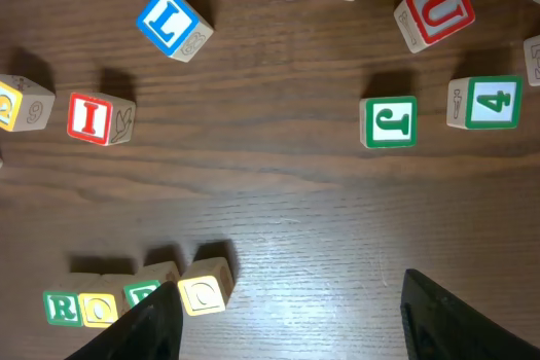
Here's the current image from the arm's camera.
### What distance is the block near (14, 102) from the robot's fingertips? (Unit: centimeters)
23.8 centimeters

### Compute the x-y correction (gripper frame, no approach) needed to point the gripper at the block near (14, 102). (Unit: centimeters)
left 18.1 centimeters; up 2.9 centimeters

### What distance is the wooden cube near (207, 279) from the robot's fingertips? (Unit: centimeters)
15.8 centimeters

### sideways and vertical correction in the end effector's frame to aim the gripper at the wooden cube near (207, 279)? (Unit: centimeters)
left 5.5 centimeters; down 9.1 centimeters

